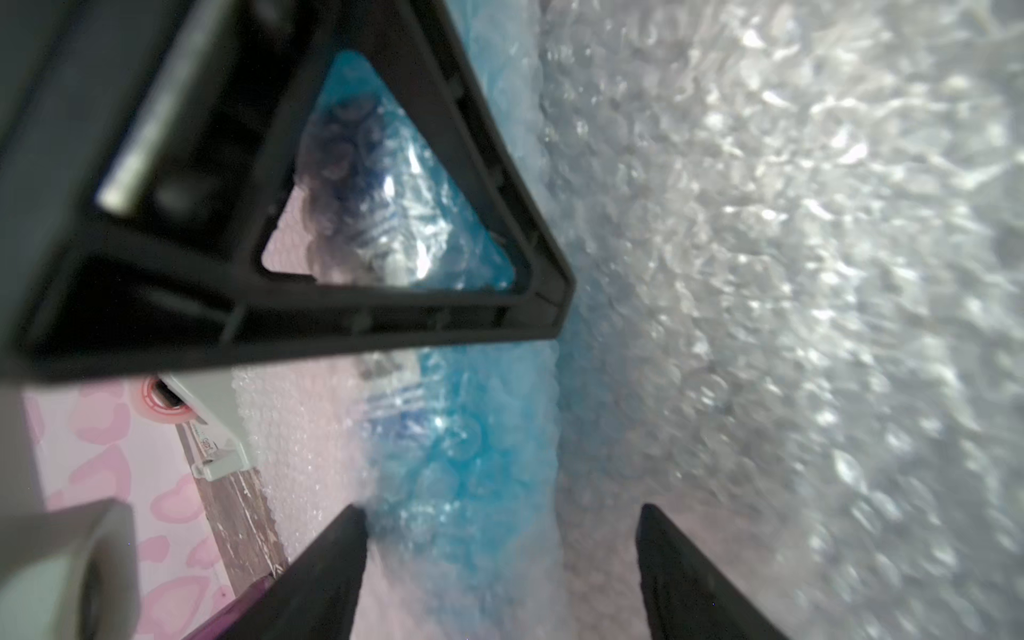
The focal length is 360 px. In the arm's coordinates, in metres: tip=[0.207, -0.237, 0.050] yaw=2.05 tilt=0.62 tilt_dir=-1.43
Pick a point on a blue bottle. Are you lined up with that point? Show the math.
Blue bottle: at (460, 454)
Where the gripper would land if it went straight down: (500, 522)
Offset right in the image ≈ -0.004 m
Offset up in the image ≈ 0.026 m
Image right, in the arm's axes = (cos(yaw), sin(yaw)) = (cos(2.05), sin(2.05)) = (-0.461, 0.887)
Image up, in the arm's axes = (-sin(yaw), cos(yaw)) = (-0.887, -0.461)
Move = offset right × image right + offset up × image up = -0.004 × (-0.461, 0.887) + 0.026 × (-0.887, -0.461) = (-0.021, -0.016) m
New position = tip + move = (0.207, -0.237) + (-0.021, -0.016) = (0.186, -0.253) m
Distance to move = √((-0.021)² + (-0.016)²) = 0.026 m
Lined up (within 0.02 m)? 0.026 ≥ 0.02, so no
